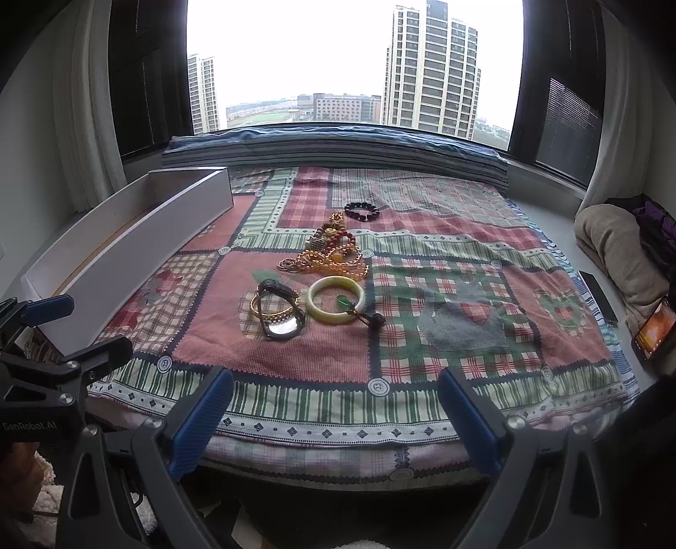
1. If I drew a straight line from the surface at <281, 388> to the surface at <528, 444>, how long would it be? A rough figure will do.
24 cm
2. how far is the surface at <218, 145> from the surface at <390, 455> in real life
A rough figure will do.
91 cm
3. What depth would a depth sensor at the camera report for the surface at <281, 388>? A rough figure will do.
26 cm
